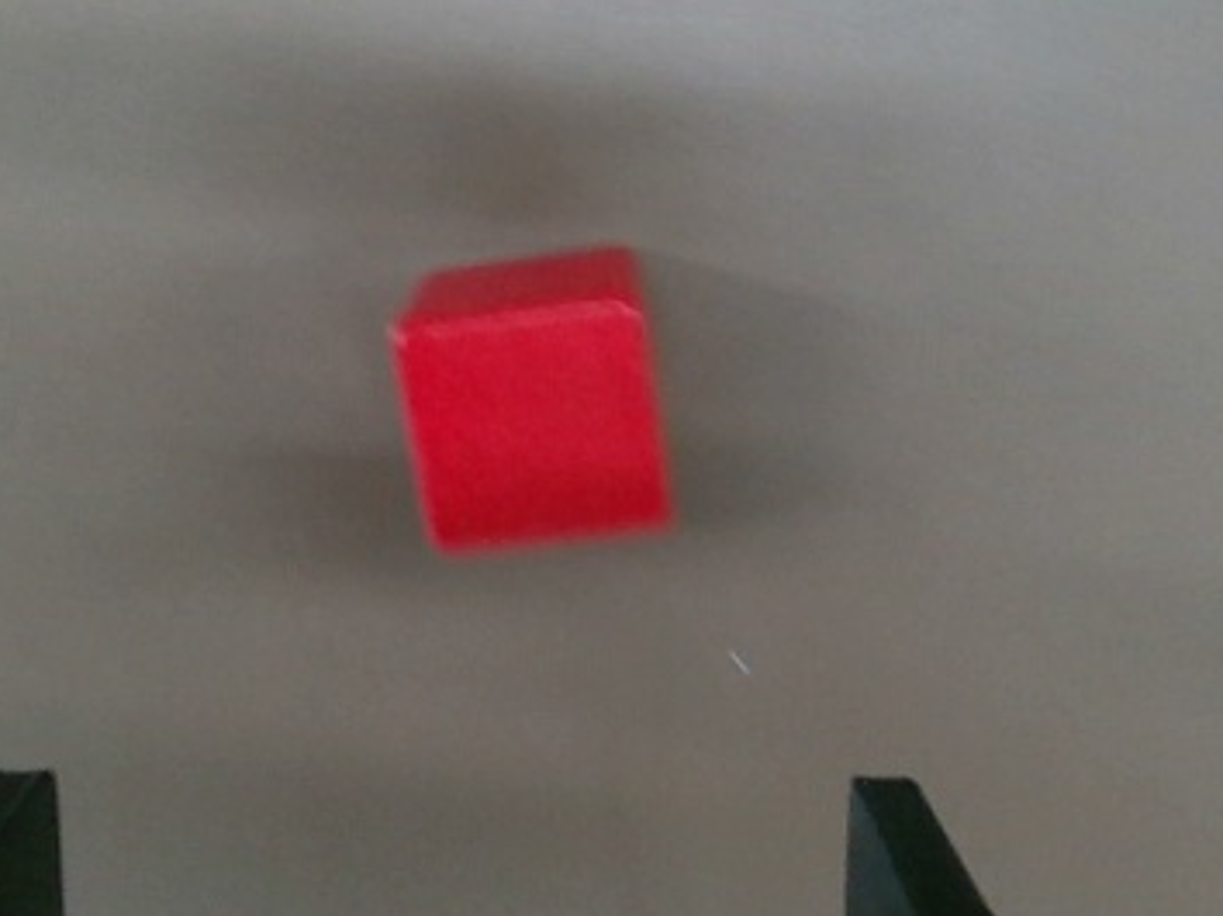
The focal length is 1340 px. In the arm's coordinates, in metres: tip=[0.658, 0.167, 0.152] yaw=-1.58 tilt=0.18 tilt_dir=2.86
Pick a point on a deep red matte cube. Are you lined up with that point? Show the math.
Deep red matte cube: pixel (526, 354)
Spot straight below the gripper: (514, 488)
Offset right in the image ≈ 0.003 m
Offset up in the image ≈ 0.027 m
Image right, in the arm's axes = (cos(yaw), sin(yaw)) = (cos(-1.58), sin(-1.58)) = (-0.009, -1.000)
Image up, in the arm's axes = (-sin(yaw), cos(yaw)) = (1.000, -0.009)
Move = offset right × image right + offset up × image up = 0.003 × (-0.009, -1.000) + 0.027 × (1.000, -0.009) = (0.027, -0.003) m
New position = tip + move = (0.658, 0.167) + (0.027, -0.003) = (0.685, 0.164) m
Distance to move = √(0.027² + (-0.003)²) = 0.027 m
Lined up (within 0.02 m)? 0.027 ≥ 0.02, so no
